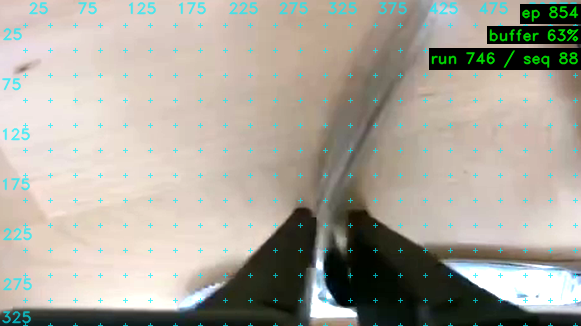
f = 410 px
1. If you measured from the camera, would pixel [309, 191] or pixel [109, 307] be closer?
Pixel [309, 191] is nearer.
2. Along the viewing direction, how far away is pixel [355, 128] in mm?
94 mm, roughly.
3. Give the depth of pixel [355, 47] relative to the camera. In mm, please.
Depth: 86 mm.
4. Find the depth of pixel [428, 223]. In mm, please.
Somewhere near 105 mm.
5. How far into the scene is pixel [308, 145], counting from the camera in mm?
About 99 mm from the camera.
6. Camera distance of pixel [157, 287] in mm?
I'd estimate 124 mm.
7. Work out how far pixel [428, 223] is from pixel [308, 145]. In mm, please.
Best guess: 37 mm.
